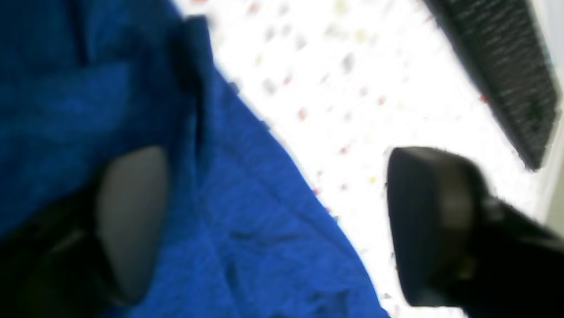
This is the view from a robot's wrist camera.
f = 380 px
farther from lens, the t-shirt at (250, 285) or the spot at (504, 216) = the t-shirt at (250, 285)
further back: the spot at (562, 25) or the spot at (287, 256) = the spot at (562, 25)
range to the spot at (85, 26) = 152 mm
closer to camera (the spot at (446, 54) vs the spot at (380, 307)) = the spot at (380, 307)
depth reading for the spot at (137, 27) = 166 mm
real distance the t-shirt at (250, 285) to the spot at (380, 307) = 144 mm
